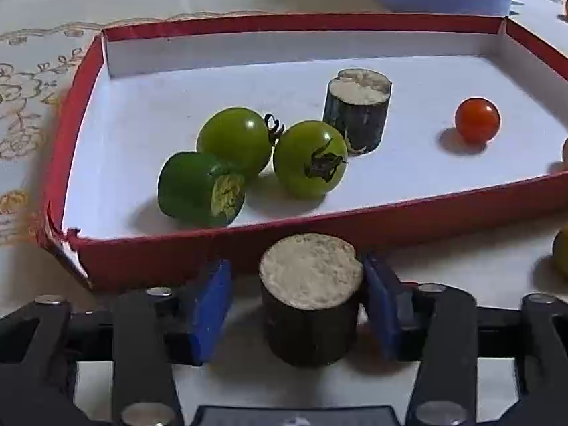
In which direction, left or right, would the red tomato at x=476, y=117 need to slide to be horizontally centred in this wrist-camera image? Left.
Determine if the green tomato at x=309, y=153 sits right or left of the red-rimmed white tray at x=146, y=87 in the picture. Right.
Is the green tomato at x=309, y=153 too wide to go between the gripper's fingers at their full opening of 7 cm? No.
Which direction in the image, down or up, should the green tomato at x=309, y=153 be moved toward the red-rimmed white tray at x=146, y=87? Up.
